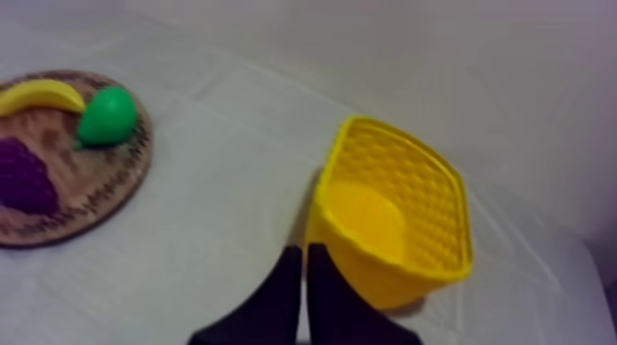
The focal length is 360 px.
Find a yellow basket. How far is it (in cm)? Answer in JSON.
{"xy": [388, 219], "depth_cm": 47.0}
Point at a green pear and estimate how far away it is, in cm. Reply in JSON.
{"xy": [106, 127], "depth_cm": 34.7}
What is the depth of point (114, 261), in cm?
29.5
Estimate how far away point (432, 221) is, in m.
0.430
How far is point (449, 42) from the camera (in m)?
0.551
